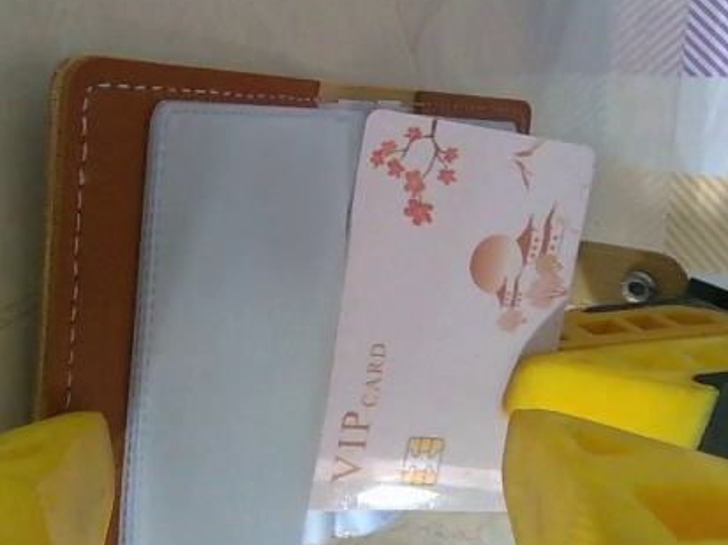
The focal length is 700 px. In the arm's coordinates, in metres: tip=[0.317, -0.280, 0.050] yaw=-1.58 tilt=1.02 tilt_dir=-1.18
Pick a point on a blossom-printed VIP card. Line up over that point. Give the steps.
Blossom-printed VIP card: at (469, 212)
Where the gripper would land: (185, 411)
Error right in the image ≈ 0.063 m
Error up in the image ≈ 0.024 m
Image right, in the arm's axes = (cos(yaw), sin(yaw)) = (cos(-1.58), sin(-1.58)) = (-0.009, -1.000)
Image up, in the arm's axes = (-sin(yaw), cos(yaw)) = (1.000, -0.009)
Move = error right × image right + error up × image up = 0.063 × (-0.009, -1.000) + 0.024 × (1.000, -0.009) = (0.023, -0.063) m
New position = tip + move = (0.317, -0.280) + (0.023, -0.063) = (0.340, -0.343) m
Length of the move = √(0.023² + (-0.063)²) = 0.067 m
Lined up before the move (within 0.02 m)? 0.067 ≥ 0.02, so no
